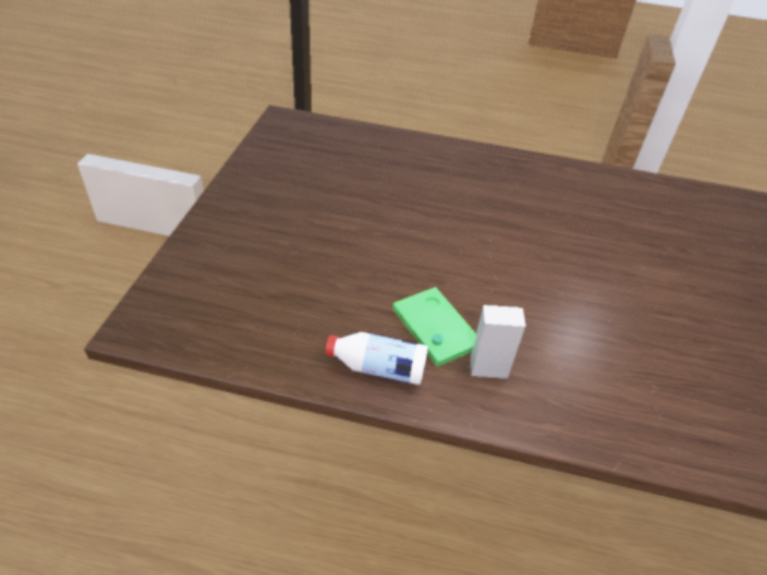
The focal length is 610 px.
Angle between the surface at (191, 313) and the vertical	90 degrees
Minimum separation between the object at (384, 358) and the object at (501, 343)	0.07 metres
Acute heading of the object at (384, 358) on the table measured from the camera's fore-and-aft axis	81 degrees
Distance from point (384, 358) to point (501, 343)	0.17 metres
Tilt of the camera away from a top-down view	45 degrees
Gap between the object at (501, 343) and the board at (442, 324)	0.01 metres
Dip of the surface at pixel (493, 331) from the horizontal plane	89 degrees
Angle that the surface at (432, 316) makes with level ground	0 degrees
